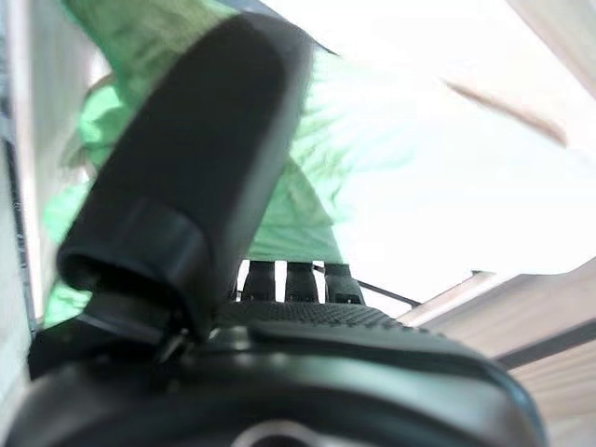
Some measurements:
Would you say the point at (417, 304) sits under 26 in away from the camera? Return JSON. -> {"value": true}
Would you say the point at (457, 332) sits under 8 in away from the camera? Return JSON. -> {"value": false}
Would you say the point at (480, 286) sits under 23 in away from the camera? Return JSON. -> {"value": true}
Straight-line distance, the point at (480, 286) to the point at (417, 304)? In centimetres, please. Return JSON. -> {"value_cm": 6.8}
